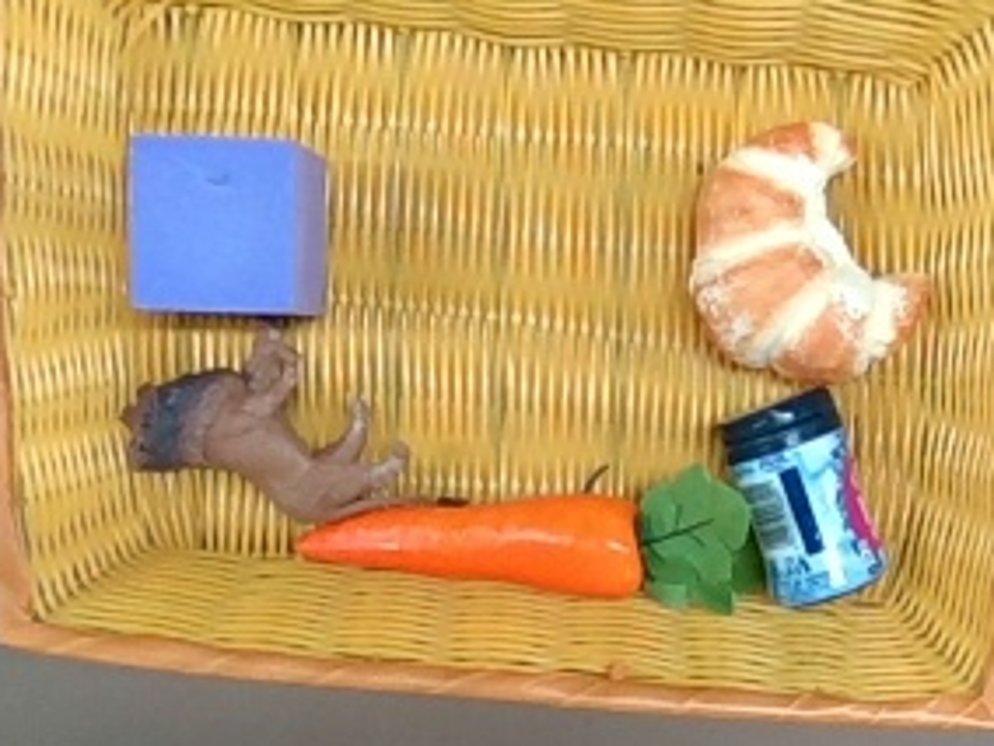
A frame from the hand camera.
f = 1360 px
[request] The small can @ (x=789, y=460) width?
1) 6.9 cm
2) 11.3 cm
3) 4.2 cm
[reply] 3) 4.2 cm
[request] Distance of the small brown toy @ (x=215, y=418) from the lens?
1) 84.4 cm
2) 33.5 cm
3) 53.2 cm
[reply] 3) 53.2 cm
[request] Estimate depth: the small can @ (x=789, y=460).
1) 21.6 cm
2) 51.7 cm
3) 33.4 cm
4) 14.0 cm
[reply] 2) 51.7 cm
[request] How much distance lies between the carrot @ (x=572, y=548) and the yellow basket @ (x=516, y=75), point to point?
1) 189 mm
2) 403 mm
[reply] 1) 189 mm
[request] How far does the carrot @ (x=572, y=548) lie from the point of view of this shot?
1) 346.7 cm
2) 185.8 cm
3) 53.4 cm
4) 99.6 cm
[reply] 3) 53.4 cm
